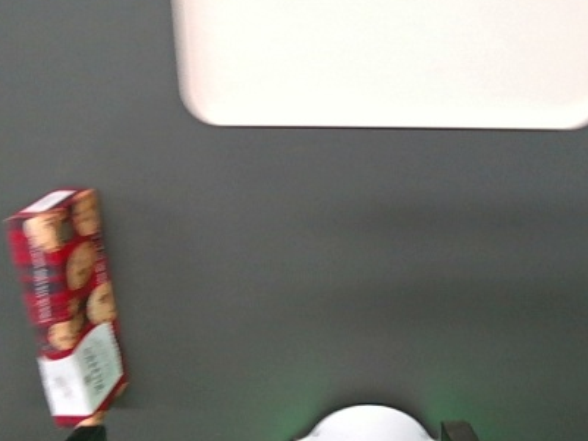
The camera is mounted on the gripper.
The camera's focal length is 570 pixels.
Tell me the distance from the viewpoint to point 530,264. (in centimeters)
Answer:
Roughly 58.5 centimeters
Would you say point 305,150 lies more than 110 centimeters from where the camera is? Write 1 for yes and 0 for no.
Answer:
0
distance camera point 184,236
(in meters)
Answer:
Roughly 0.600 meters
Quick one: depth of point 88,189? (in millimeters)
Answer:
Roughly 579 millimeters
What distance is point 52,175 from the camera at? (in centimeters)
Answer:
Roughly 58.4 centimeters
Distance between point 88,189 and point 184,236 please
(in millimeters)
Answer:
Roughly 105 millimeters
